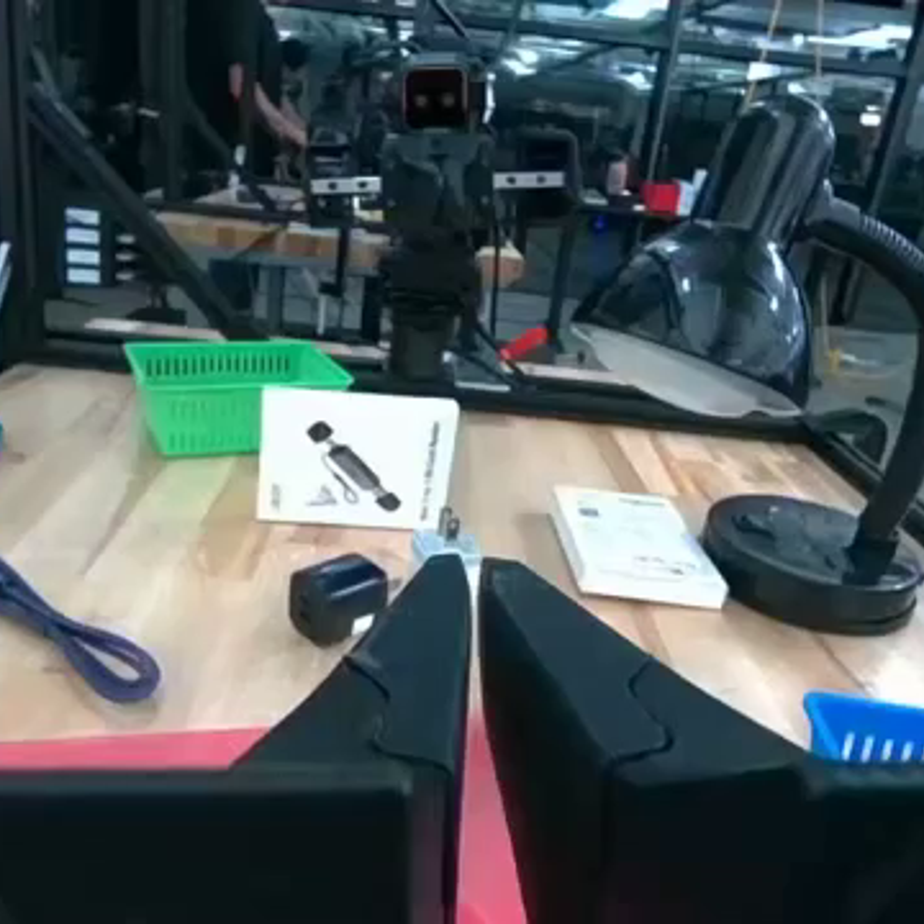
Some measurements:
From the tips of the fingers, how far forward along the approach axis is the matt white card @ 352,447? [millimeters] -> 377 millimeters ahead.
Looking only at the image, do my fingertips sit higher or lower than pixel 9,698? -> In the image, the fingertips appear higher than pixel 9,698.
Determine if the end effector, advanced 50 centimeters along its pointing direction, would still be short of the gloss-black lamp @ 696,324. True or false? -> false
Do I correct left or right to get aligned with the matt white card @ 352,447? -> Left, that's it.
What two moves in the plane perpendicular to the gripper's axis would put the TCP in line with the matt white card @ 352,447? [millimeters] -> To center the matt white card @ 352,447 on the tool axis, the gripper moves 44 millimeters left and 117 millimeters down.
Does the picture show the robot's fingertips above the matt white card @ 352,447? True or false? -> False.
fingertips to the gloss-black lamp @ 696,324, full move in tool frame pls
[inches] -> Go 5.1 inches right, 1.1 inches down and 12.3 inches forward.
